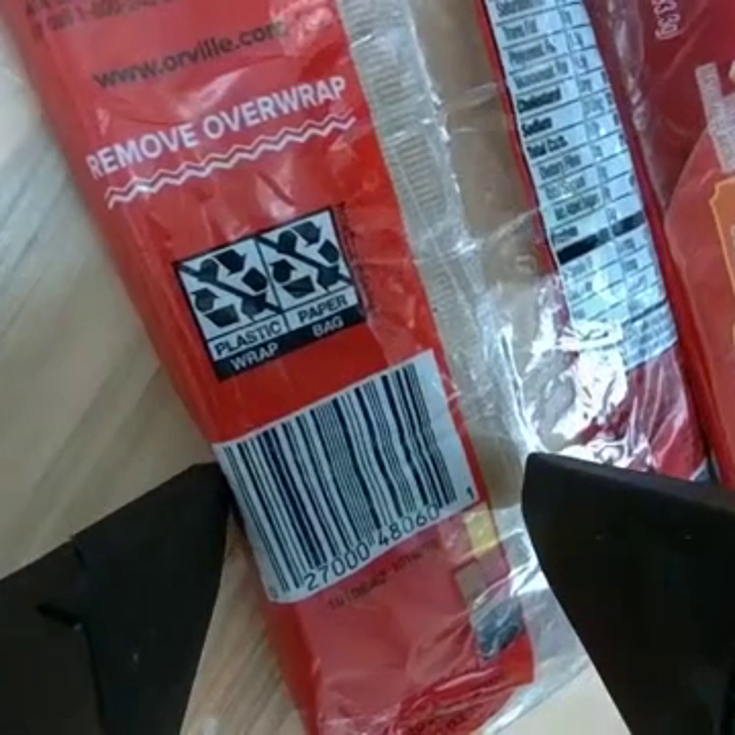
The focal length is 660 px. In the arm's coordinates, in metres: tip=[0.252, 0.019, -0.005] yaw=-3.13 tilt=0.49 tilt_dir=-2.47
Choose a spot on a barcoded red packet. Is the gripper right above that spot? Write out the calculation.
Barcoded red packet: at (303, 388)
Going straight down, the gripper lands at: (369, 488)
Error right in the image: about -0.014 m
Error up in the image: about 0.017 m
Image right, in the arm's axes = (cos(yaw), sin(yaw)) = (cos(-3.13), sin(-3.13)) = (-1.000, -0.012)
Image up, in the arm's axes = (-sin(yaw), cos(yaw)) = (0.012, -1.000)
Move = error right * image right + error up * image up = -0.014 * (-1.000, -0.012) + 0.017 * (0.012, -1.000) = (0.014, -0.017) m
Target = tip + move = (0.252, 0.019) + (0.014, -0.017) = (0.266, 0.002) m
Length of the move = sqrt(0.014^2 + (-0.017)^2) = 0.022 m
Lined up (within 0.02 m)? 0.022 >= 0.02, so no
